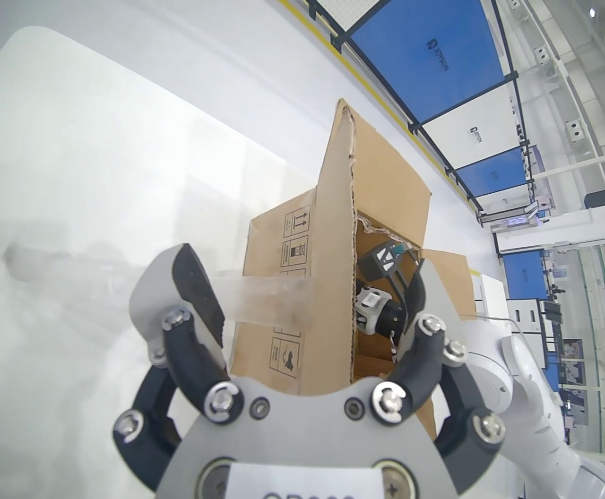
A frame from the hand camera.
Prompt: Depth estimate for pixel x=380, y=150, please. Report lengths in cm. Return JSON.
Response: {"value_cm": 33.5}

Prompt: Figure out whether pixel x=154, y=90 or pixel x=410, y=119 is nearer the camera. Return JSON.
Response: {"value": "pixel x=154, y=90"}

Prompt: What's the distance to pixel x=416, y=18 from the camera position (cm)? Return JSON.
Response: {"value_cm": 166.5}

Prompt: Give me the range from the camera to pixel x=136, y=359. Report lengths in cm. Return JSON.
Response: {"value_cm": 25.2}

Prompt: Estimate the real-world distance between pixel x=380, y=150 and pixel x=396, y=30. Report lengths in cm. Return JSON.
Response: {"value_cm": 229.8}

